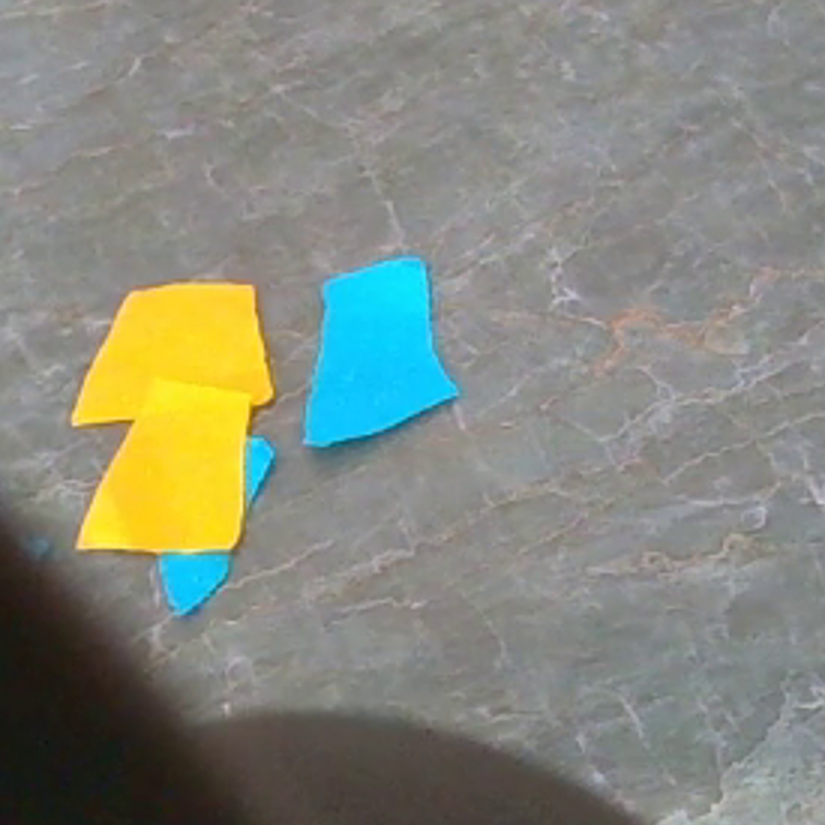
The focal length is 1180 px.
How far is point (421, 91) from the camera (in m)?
0.442
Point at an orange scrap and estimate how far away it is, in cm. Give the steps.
Pixel: (169, 418)
Edge pixels: (109, 465), (246, 476)
Size in pixels = √((246 − 109)² + (476 − 465)²) = 137 px
Physical size ≈ 4.5 cm
Depth = focal length × physical size / size in pixels = 1180 × 4.5 / 137 = 38.8 cm
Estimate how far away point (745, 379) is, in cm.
35.4
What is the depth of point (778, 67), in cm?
42.1
